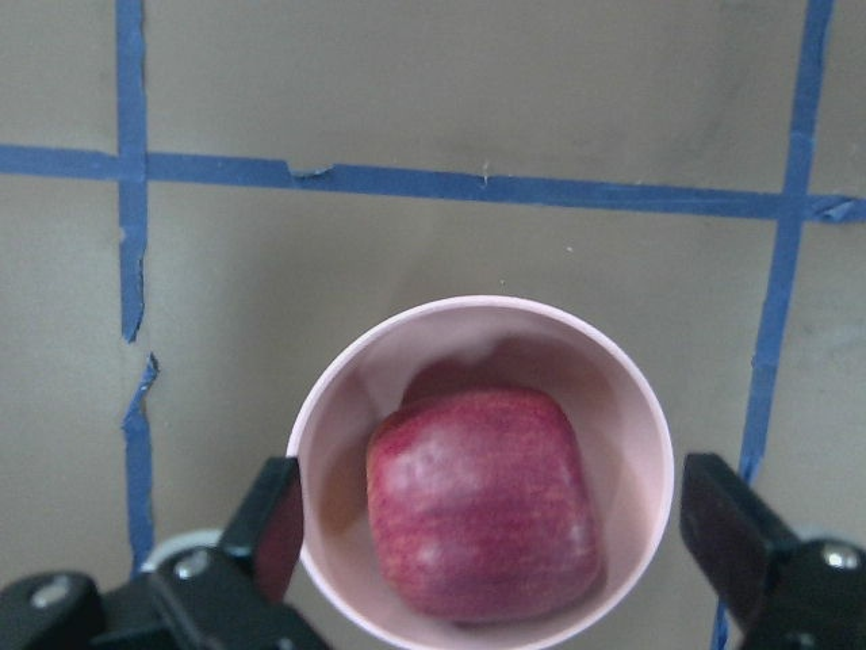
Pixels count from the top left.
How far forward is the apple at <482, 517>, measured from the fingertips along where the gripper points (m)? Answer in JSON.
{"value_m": 0.023}
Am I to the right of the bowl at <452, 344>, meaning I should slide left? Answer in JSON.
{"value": true}
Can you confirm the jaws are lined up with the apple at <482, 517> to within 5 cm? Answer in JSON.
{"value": true}
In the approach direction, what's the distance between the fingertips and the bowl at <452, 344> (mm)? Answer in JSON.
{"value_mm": 73}
